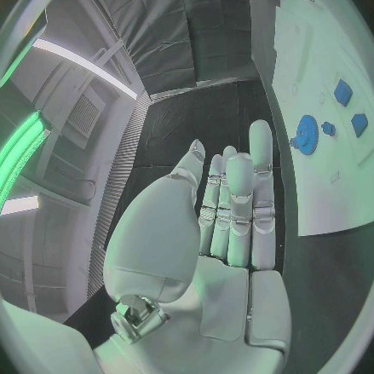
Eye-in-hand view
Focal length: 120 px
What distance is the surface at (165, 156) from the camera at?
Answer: 0.98 m
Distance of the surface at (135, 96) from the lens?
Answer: 1.73 m
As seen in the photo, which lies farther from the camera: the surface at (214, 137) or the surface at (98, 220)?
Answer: the surface at (98, 220)
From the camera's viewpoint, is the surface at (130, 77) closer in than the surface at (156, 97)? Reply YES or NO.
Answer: NO
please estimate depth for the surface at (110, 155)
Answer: 1.49 m
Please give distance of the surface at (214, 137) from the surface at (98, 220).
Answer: 1.59 m
